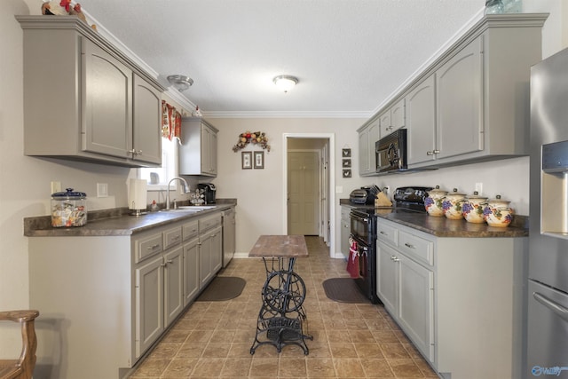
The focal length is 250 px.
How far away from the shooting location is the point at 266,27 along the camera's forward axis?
2047 mm

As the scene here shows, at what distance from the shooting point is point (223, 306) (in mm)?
2570

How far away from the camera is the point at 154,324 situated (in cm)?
180

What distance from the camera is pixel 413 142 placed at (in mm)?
2436

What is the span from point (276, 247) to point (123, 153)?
1.35 metres

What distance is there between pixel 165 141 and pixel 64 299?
2.24 meters

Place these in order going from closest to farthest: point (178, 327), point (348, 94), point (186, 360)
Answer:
point (186, 360)
point (178, 327)
point (348, 94)

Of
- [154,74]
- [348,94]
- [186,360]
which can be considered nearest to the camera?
[186,360]

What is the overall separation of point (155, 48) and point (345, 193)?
330 cm

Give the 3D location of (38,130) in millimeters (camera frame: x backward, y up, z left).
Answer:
(-1499, 349, 1462)

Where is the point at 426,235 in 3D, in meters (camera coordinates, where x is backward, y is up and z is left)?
(-1.62, -0.30, -0.92)

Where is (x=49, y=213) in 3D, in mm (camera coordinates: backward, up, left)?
(-1645, -157, 1534)

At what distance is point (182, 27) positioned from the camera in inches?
80.7

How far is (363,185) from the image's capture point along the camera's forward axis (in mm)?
4316

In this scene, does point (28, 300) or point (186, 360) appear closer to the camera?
point (28, 300)

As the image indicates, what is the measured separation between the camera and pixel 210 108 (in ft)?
13.4

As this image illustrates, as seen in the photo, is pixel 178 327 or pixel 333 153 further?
pixel 333 153

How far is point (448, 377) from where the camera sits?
154cm

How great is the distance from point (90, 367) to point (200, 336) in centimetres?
73

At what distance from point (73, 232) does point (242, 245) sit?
2.98 m

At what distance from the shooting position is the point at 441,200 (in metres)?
2.25

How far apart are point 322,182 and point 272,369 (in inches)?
179
